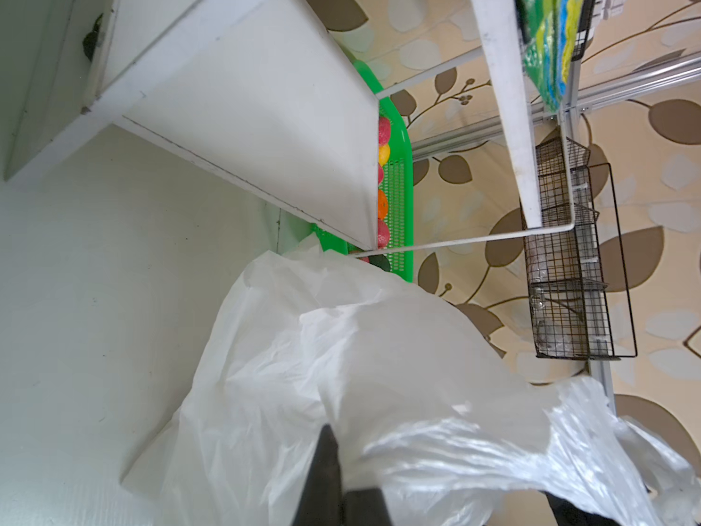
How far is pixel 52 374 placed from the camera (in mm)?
243

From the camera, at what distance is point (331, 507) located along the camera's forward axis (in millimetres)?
64

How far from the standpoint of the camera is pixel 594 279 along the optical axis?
2.026ft

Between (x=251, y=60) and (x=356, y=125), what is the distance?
155mm

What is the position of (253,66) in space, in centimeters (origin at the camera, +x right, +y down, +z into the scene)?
(-7.3, -13.8, 23.6)

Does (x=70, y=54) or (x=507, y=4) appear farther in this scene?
(x=70, y=54)

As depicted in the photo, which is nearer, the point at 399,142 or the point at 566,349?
the point at 566,349

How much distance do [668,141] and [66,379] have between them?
97.0 centimetres

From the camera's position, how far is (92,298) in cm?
27.0

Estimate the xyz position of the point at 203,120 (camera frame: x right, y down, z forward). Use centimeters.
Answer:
(-9.3, -8.3, 19.6)

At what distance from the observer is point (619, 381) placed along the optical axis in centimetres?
60.0

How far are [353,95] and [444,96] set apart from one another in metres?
0.42

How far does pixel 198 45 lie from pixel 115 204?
9.67 inches

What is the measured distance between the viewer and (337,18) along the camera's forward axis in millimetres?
526

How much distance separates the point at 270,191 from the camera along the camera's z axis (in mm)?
241

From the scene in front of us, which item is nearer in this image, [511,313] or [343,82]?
[343,82]

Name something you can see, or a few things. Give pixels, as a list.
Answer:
- film [357, 363]

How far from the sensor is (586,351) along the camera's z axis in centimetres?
60.3
